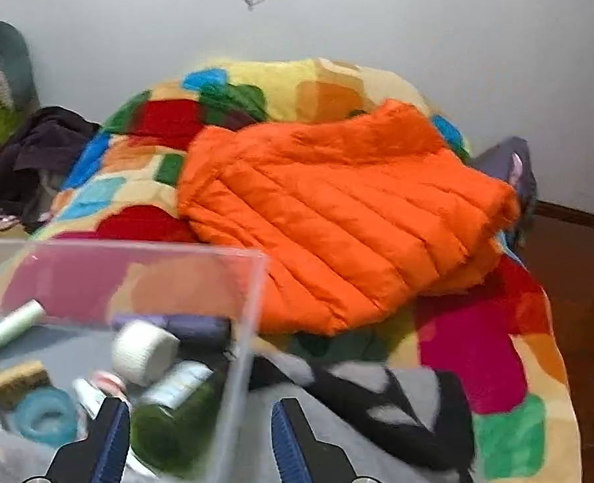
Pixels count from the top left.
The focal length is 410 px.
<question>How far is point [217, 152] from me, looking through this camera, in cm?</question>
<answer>Estimated at 61.4cm.</answer>
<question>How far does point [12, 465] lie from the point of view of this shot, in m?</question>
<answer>Roughly 0.134m.</answer>
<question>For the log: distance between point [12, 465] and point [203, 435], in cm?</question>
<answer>Looks like 9.5cm.</answer>
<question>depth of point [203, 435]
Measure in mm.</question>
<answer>Approximately 170mm.</answer>
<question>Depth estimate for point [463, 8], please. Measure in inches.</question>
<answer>I'd estimate 53.8in.</answer>
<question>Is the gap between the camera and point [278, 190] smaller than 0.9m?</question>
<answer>Yes</answer>
